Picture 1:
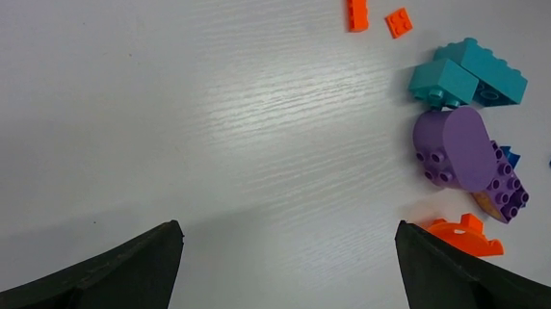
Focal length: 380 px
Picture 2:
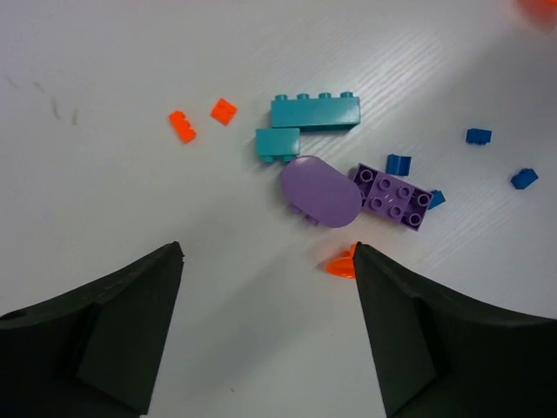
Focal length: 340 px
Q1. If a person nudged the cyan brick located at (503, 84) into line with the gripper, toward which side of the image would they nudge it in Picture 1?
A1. left

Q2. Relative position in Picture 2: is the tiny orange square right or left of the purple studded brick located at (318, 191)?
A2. left

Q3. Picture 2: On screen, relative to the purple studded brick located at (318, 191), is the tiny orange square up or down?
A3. up

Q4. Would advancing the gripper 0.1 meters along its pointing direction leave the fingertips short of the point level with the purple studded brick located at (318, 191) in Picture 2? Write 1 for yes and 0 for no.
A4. 0

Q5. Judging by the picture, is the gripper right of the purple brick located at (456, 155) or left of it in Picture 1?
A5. left

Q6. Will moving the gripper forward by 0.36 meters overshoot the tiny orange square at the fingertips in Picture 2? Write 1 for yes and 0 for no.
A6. 1

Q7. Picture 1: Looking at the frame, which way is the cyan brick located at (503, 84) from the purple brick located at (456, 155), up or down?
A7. up

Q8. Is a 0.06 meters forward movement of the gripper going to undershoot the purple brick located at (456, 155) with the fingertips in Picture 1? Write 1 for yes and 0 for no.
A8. 1

